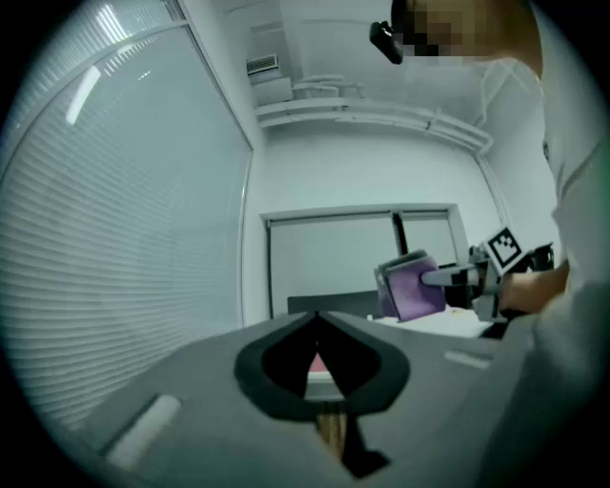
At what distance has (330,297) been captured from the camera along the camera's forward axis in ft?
3.654

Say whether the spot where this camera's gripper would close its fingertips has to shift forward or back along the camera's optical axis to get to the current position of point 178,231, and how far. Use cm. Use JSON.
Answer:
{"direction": "forward", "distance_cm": 41.5}

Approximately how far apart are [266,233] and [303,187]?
60.8 centimetres

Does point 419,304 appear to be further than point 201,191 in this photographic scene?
No

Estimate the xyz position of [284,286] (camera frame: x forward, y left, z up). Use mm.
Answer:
(1329, 249, -421)

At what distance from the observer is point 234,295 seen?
923mm

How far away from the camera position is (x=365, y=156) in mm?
1442

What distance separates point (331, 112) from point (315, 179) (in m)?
0.842

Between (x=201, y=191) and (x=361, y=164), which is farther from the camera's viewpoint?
(x=361, y=164)

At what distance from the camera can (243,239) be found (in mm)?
1098

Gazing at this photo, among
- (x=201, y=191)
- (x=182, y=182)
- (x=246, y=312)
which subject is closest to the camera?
(x=182, y=182)

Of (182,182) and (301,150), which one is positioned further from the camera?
(301,150)

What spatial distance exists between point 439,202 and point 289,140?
193.7 centimetres

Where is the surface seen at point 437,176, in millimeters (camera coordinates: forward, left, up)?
(1342, -1559, 812)

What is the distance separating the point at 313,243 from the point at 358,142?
135.5 cm

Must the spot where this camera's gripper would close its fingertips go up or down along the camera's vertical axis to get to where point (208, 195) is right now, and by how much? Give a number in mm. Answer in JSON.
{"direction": "up", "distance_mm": 331}

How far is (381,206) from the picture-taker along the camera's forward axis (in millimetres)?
1343

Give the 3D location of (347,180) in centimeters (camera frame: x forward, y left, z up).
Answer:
(138.2, -37.7, 63.5)

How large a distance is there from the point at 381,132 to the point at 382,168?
0.690 metres

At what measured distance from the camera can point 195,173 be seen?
611 mm

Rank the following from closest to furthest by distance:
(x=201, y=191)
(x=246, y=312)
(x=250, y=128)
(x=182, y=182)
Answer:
(x=182, y=182) < (x=201, y=191) < (x=246, y=312) < (x=250, y=128)

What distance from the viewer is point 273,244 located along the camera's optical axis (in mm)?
1430

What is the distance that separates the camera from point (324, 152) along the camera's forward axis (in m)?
1.485

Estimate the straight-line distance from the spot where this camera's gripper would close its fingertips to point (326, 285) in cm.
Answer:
125.9

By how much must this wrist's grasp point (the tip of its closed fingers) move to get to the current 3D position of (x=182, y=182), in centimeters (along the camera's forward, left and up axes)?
(41.5, 62.1, 34.1)

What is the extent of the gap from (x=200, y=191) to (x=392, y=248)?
1639 mm

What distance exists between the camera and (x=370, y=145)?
1.480m
